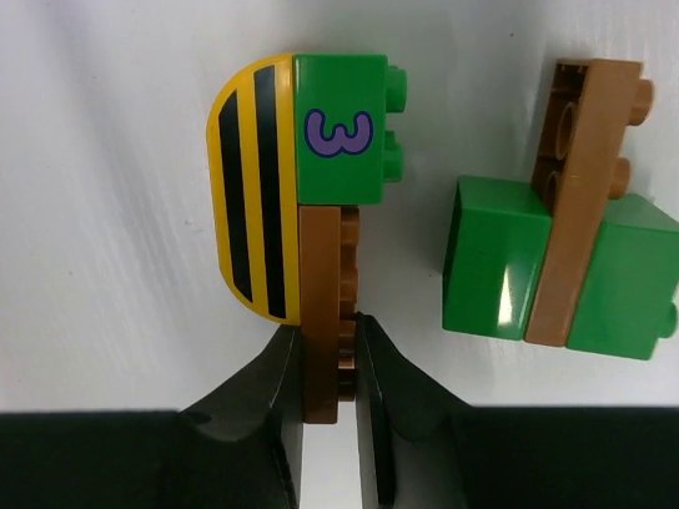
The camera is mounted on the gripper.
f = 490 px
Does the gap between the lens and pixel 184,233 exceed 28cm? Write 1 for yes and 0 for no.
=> 0
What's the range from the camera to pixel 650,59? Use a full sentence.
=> In camera coordinates, pixel 650,59 has a depth of 11.5cm.
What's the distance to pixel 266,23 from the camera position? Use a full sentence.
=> Measured from the camera, pixel 266,23 is 12.8cm away.
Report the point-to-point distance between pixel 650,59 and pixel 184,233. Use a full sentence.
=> The Euclidean distance from pixel 650,59 to pixel 184,233 measures 13.6cm.
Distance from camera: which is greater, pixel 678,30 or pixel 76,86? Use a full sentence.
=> Between pixel 76,86 and pixel 678,30, the one that lies farther from the camera is pixel 76,86.
